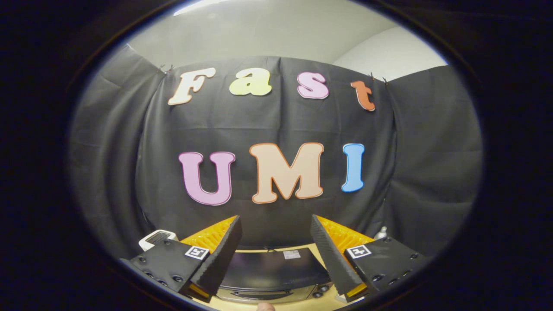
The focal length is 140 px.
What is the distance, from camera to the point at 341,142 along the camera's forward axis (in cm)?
72.6

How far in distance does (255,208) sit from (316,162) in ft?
1.293

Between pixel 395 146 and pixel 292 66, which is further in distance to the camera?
pixel 395 146

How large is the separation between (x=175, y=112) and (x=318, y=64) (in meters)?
0.959

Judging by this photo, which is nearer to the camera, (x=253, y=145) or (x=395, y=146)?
(x=253, y=145)

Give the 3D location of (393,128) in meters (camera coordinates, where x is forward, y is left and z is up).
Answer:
(0.824, -0.899, 0.293)

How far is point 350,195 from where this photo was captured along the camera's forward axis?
746 mm

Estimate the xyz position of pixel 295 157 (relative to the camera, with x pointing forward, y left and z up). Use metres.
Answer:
(0.663, -0.076, 0.018)

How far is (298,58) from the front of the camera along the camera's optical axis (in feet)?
2.289

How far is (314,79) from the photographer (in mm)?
713

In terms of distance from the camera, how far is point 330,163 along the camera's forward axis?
0.710 metres

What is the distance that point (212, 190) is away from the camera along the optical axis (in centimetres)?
59.5

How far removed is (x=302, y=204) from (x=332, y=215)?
22.4 cm

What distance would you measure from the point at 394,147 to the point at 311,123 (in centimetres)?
73.5

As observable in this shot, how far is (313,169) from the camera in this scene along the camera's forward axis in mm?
685

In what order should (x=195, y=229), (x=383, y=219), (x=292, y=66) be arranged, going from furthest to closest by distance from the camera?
(x=383, y=219) > (x=292, y=66) > (x=195, y=229)

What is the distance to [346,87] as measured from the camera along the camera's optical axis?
752 millimetres
